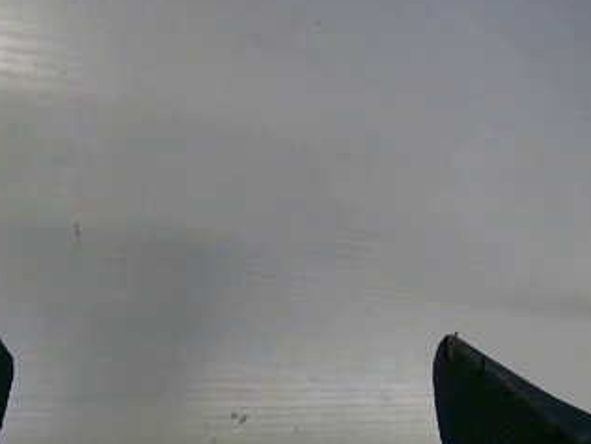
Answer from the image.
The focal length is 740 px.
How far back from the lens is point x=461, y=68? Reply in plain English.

Close to 37.1cm.

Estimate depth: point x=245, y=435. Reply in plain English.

35.5cm.

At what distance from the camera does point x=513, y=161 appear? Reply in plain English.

The depth is 39.1cm.

